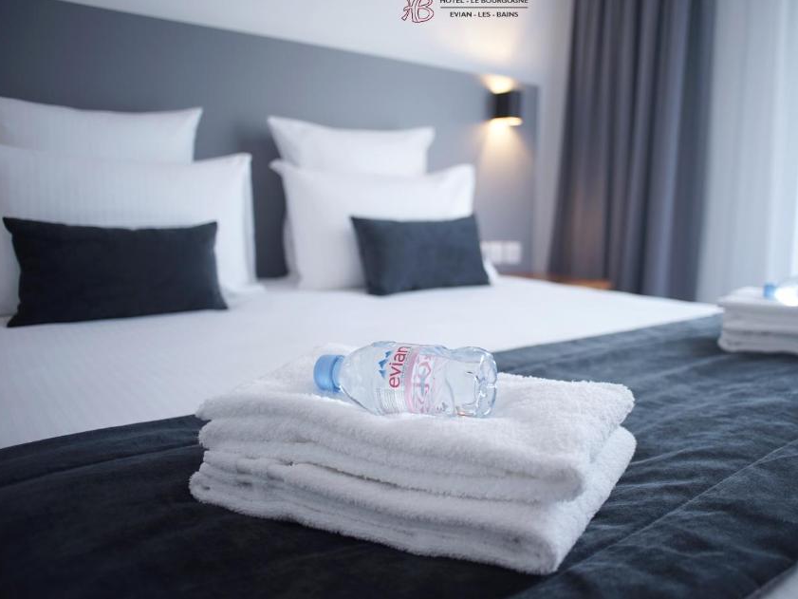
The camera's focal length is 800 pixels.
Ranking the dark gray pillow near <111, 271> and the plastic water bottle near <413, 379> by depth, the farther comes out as the dark gray pillow.
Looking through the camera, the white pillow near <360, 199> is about 2.12 meters away.
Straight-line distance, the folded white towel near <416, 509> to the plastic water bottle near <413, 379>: 0.14 meters.
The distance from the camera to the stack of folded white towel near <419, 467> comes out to 0.71 meters.
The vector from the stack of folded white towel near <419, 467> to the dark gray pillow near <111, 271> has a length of 1.09 meters.
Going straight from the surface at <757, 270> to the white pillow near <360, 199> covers 1.48 meters.
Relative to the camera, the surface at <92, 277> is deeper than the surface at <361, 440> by 0.82 meters.
